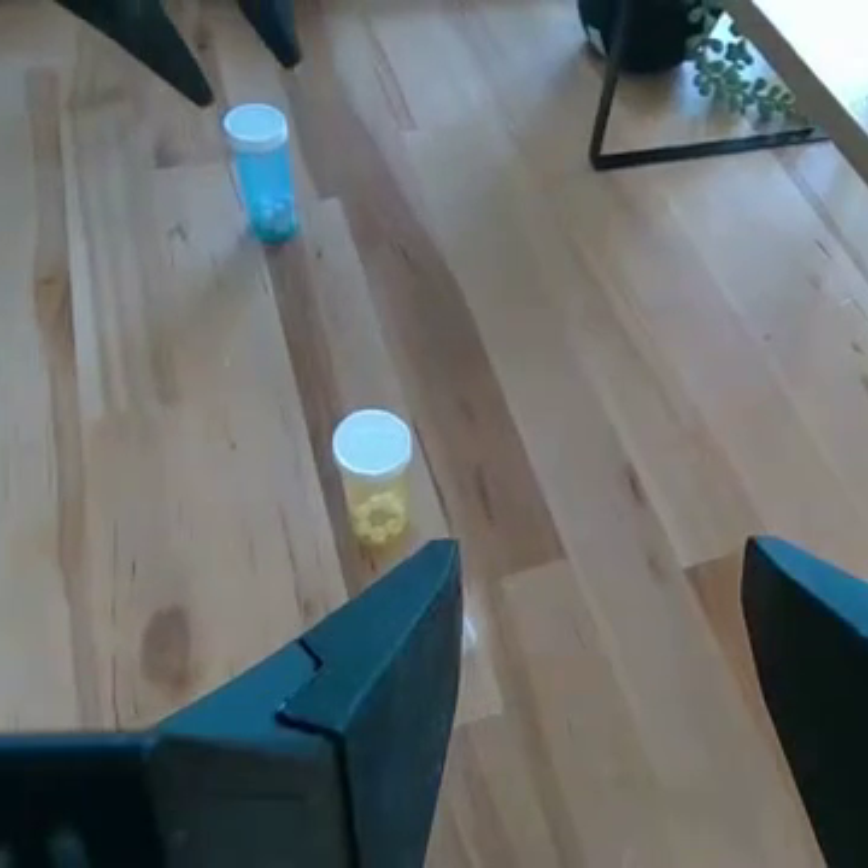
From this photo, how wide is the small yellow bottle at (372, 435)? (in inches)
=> Roughly 0.9 inches
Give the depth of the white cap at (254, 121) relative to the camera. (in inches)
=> Roughly 13.6 inches
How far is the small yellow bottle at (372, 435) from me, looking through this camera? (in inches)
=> Roughly 10.5 inches
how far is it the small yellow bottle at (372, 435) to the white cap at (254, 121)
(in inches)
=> Roughly 6.9 inches
